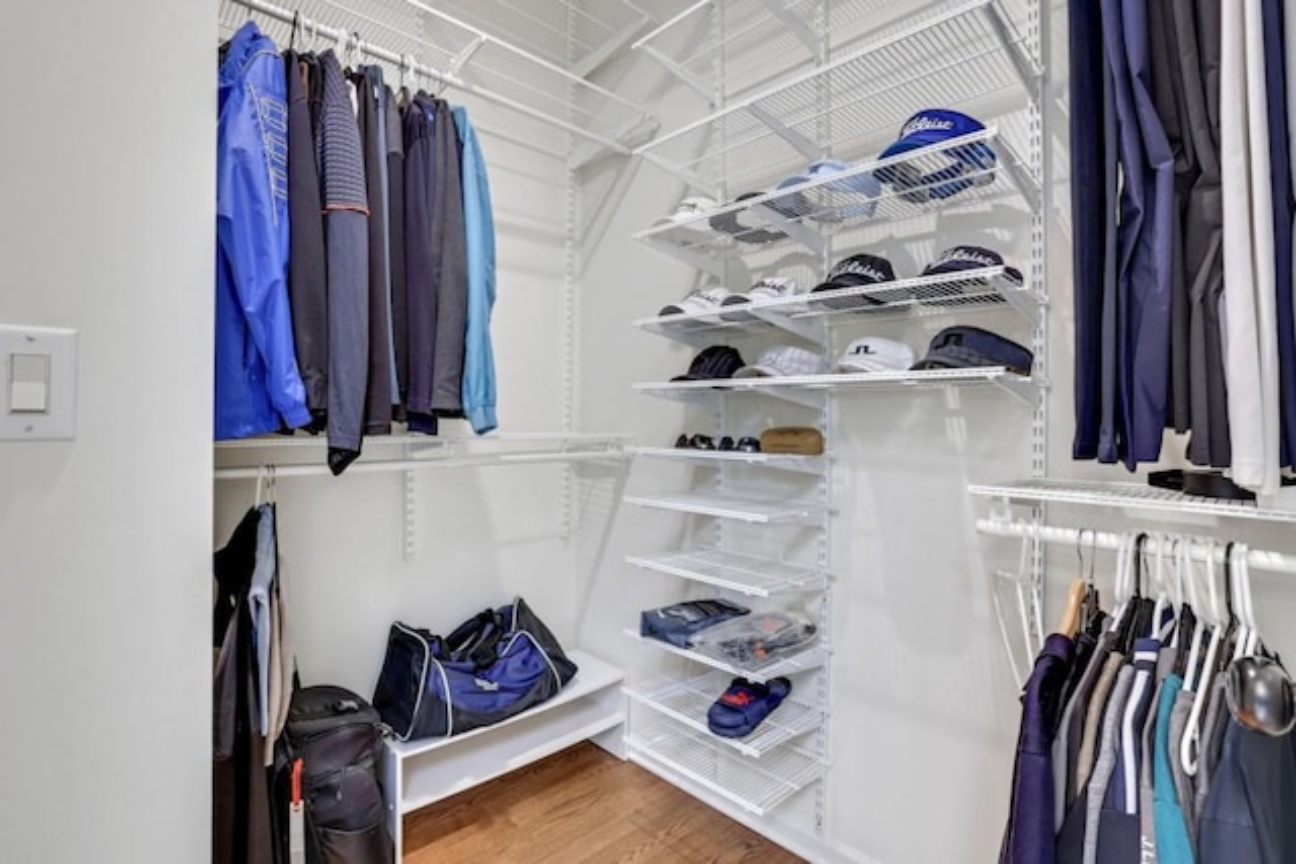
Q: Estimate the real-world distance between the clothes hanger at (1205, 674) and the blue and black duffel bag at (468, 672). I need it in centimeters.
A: 157 cm.
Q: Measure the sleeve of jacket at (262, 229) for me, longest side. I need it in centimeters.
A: 67 cm.
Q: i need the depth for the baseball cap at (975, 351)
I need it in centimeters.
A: 133 cm.
